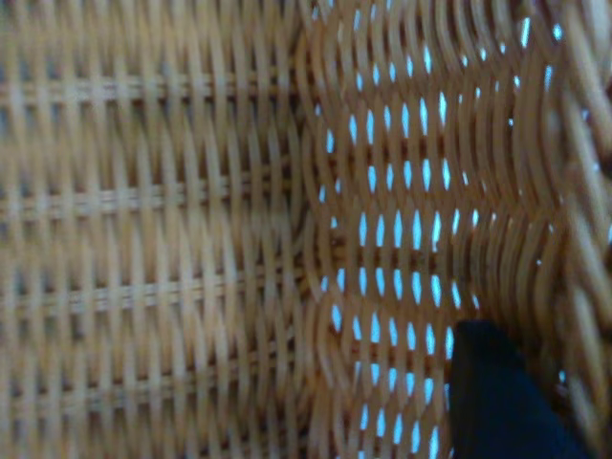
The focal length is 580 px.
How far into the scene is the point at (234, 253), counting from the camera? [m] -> about 0.202 m
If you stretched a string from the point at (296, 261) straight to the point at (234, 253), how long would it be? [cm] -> about 2.2 cm
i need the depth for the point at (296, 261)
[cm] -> about 20.7 cm
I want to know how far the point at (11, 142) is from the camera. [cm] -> about 17.8 cm
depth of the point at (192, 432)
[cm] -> about 20.3 cm
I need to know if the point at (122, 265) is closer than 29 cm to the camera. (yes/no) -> yes
